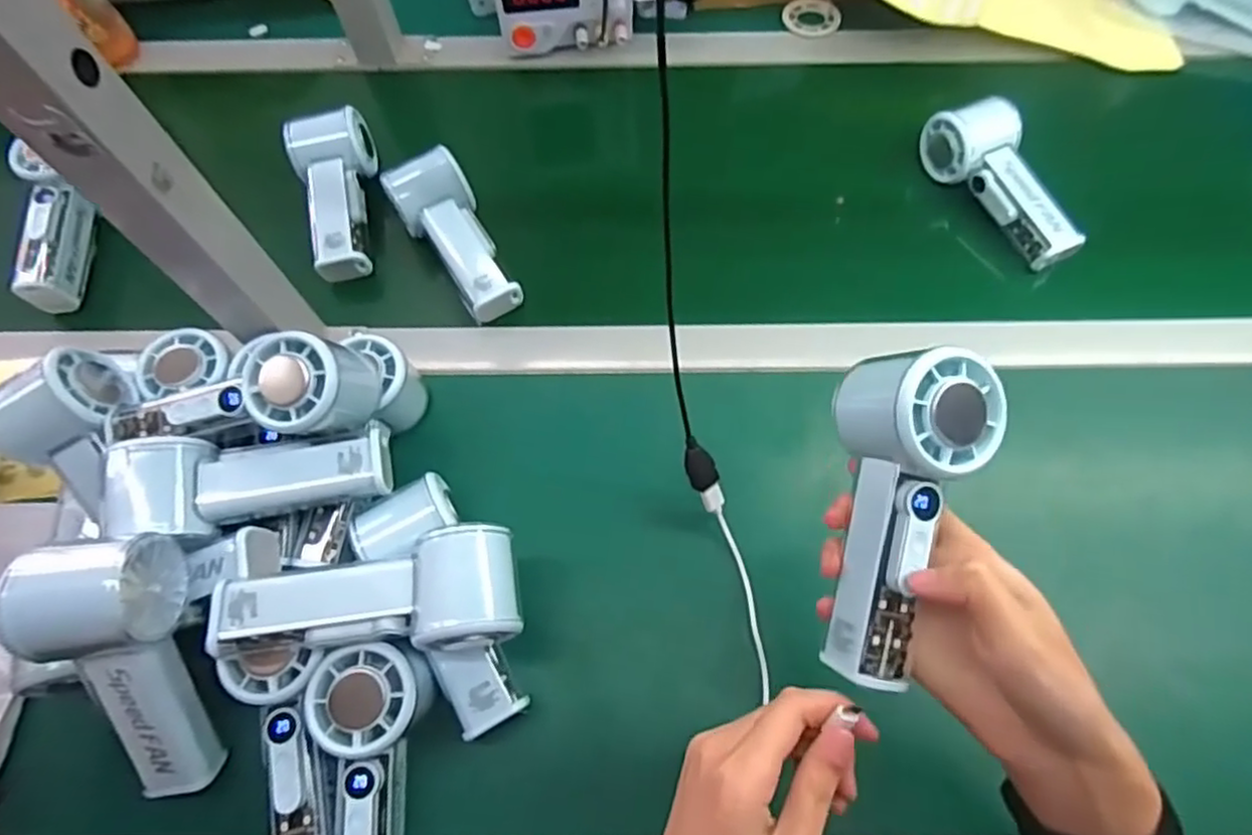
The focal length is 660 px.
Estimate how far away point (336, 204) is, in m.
0.524
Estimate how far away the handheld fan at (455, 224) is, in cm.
52.6
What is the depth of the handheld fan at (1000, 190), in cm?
54.1
